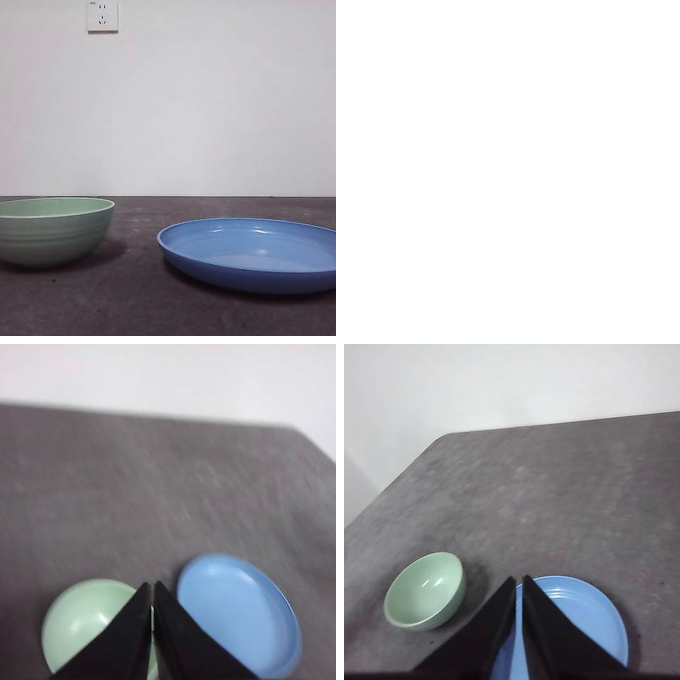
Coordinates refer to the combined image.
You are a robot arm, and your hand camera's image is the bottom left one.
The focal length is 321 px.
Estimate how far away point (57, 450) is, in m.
0.637
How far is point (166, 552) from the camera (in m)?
0.547
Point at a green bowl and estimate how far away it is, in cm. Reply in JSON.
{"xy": [85, 624], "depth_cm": 40.5}
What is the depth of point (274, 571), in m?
0.604
